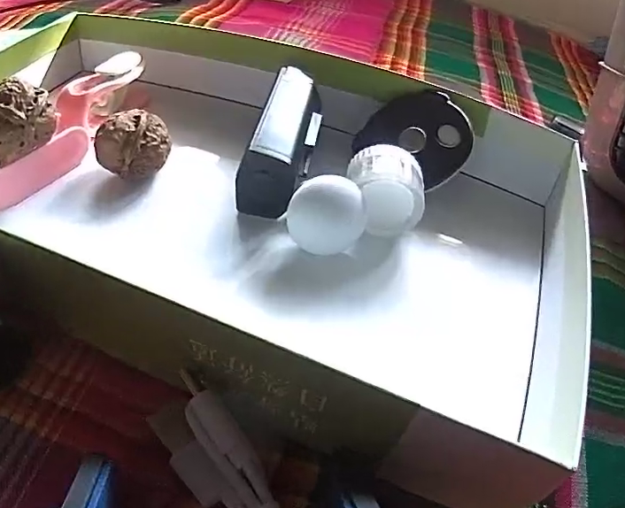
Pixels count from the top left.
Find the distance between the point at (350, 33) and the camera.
Close to 34.9 cm.

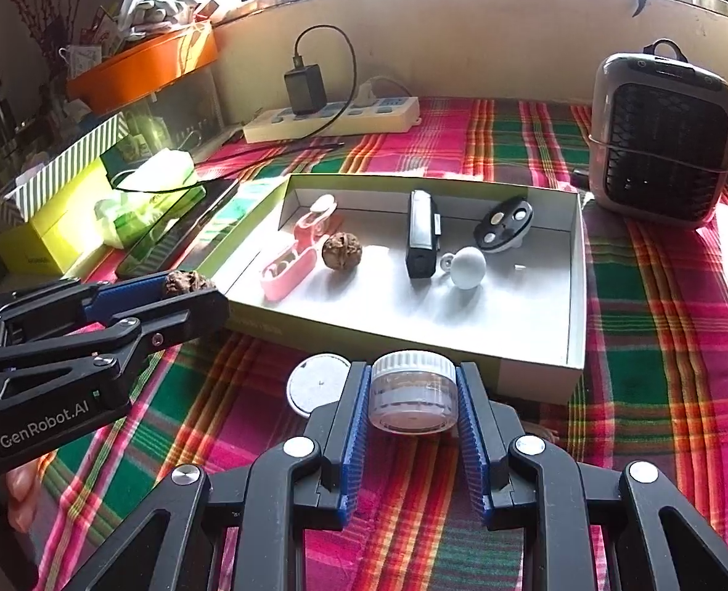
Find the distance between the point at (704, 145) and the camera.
Close to 16.7 cm.

